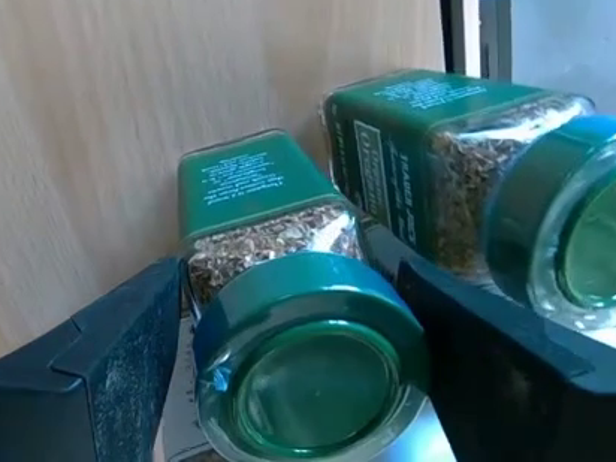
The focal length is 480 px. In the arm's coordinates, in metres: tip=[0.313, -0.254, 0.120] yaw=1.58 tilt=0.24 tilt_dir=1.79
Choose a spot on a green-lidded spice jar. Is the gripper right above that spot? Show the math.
Green-lidded spice jar: pixel (308, 343)
Spot straight below the gripper: (292, 277)
Offset right in the image ≈ -0.007 m, ignoring height (the point only appears right of the landing spot because of the viewpoint)
Offset up in the image ≈ 0.003 m
Image right, in the arm's axes = (cos(yaw), sin(yaw)) = (cos(1.58), sin(1.58)) = (-0.009, 1.000)
Image up, in the arm's axes = (-sin(yaw), cos(yaw)) = (-1.000, -0.009)
Move = offset right · image right + offset up · image up = -0.007 · (-0.009, 1.000) + 0.003 · (-1.000, -0.009) = (-0.003, -0.007) m
New position = tip + move = (0.313, -0.254) + (-0.003, -0.007) = (0.310, -0.261) m
Distance to move = √((-0.003)² + (-0.007)²) = 0.008 m
Lined up (within 0.02 m)? 0.008 < 0.02, so yes
